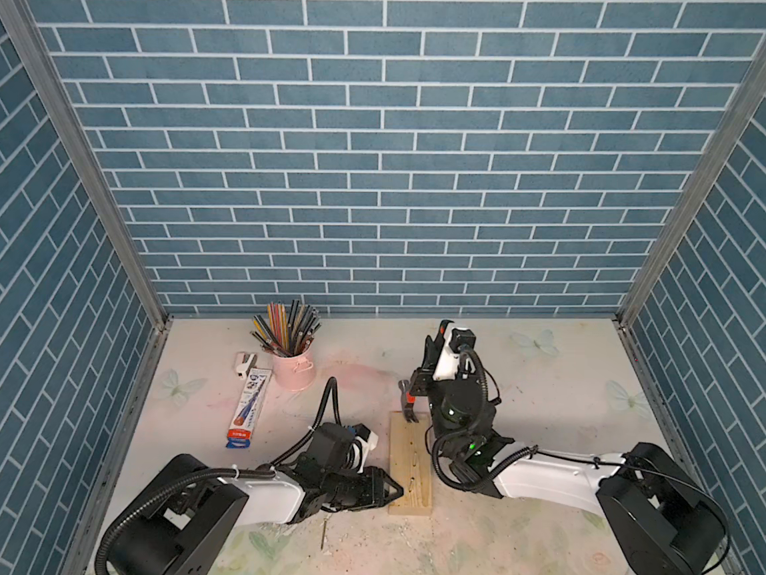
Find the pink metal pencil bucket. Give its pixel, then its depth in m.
(293, 373), 1.032 m
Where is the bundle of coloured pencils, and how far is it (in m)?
(281, 330), 1.044 m
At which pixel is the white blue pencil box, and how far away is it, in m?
(241, 428), 1.009 m
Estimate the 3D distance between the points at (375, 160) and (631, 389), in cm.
75.6
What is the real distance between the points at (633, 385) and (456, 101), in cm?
72.3
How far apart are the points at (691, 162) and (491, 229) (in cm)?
39.6
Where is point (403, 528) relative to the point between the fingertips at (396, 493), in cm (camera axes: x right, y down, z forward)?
1.3, 6.0, -1.2
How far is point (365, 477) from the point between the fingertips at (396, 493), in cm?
10.3
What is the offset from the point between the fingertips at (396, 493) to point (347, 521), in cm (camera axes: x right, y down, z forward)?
-9.0, 5.3, 0.3
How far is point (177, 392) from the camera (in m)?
1.09
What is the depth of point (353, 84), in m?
0.85
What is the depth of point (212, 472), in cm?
54.0
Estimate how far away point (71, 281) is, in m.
0.92
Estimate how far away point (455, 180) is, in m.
0.99
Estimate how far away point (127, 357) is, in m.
1.13
